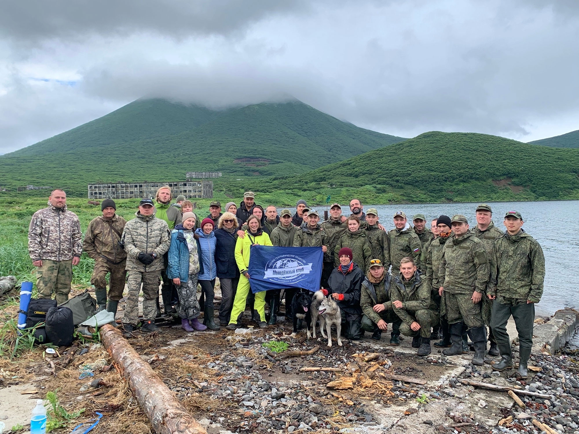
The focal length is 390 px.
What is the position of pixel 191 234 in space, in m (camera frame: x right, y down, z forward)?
(-2.14, 0.38, 8.44)

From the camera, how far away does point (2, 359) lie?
654 centimetres

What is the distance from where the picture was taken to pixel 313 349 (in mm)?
7414

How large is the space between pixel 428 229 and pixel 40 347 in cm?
861

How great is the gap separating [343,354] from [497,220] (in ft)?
148

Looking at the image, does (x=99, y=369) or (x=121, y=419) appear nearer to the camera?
(x=121, y=419)

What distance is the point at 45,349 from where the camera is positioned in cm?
705

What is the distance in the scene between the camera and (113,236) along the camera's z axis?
8.39 meters

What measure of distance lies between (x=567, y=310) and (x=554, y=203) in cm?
8130

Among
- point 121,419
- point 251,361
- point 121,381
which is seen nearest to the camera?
point 121,419

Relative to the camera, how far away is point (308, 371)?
21.5ft

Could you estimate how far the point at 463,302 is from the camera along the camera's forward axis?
725cm

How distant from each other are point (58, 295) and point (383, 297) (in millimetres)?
7014

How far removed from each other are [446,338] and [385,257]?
7.16 ft

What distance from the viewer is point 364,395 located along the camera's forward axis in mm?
5766

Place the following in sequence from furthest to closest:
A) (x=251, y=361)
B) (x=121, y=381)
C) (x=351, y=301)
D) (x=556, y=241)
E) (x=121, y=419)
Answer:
(x=556, y=241)
(x=351, y=301)
(x=251, y=361)
(x=121, y=381)
(x=121, y=419)

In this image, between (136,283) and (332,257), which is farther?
(332,257)

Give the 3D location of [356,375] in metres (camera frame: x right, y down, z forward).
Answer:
(1.10, 2.61, 6.33)

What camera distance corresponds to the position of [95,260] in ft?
27.3

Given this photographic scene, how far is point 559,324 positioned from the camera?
10.3 m

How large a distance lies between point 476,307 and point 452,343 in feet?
3.10

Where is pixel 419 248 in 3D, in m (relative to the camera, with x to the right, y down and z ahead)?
(3.01, 0.72, 8.91)

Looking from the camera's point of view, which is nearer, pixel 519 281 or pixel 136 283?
pixel 519 281
